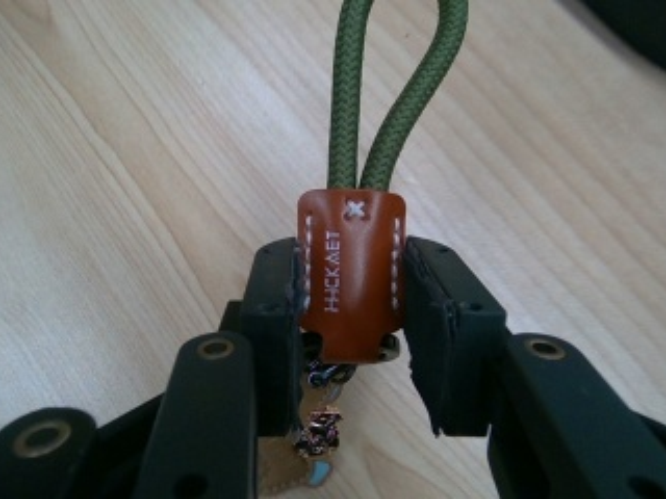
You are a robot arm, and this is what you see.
Depth to the spot at (342, 90), please.
[A] 6.2 centimetres
[B] 9.9 centimetres
[C] 15.8 centimetres
[D] 3.8 centimetres
B
Along the viewing direction, how far away is the spot at (63, 219)?
[A] 3.9 centimetres
[B] 16.8 centimetres
[C] 8.1 centimetres
[D] 1.9 centimetres
B
What's the range from the camera to the spot at (406, 421)?
[A] 11.0 centimetres
[B] 7.8 centimetres
[C] 15.6 centimetres
[D] 5.5 centimetres
C
